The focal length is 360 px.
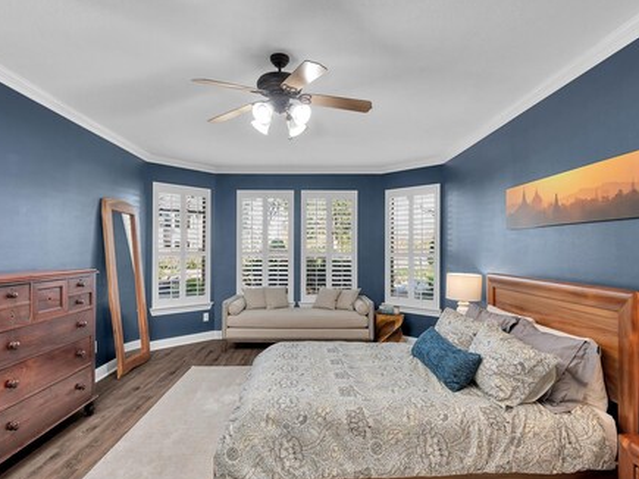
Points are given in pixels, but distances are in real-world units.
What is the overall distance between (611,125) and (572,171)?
0.38 metres

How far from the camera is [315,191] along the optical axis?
6132 millimetres

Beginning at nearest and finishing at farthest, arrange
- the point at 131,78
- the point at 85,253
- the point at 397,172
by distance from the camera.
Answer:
the point at 131,78, the point at 85,253, the point at 397,172

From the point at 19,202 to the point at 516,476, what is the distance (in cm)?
411

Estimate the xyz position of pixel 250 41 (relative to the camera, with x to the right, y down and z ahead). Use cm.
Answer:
(-44, -125, 231)

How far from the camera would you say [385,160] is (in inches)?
220

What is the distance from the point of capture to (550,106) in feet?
9.79

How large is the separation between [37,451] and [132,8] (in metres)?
3.05

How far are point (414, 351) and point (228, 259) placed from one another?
155 inches

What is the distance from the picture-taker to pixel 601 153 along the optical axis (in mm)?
2450

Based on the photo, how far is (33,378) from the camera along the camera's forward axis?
8.08ft

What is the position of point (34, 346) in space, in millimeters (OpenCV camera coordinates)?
(-2020, 758, 2479)

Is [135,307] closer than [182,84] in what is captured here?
No

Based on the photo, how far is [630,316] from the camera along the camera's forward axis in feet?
6.46

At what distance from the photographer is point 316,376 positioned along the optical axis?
2.46 meters

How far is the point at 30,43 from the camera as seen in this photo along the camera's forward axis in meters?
2.40

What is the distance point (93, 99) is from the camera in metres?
3.30

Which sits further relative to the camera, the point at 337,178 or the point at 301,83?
the point at 337,178

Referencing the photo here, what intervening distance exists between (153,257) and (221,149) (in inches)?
75.6

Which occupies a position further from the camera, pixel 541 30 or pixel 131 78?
pixel 131 78

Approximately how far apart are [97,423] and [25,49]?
2914 mm

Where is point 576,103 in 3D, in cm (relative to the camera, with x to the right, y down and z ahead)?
(186, -98, 269)

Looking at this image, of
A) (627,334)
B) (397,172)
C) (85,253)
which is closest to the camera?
(627,334)
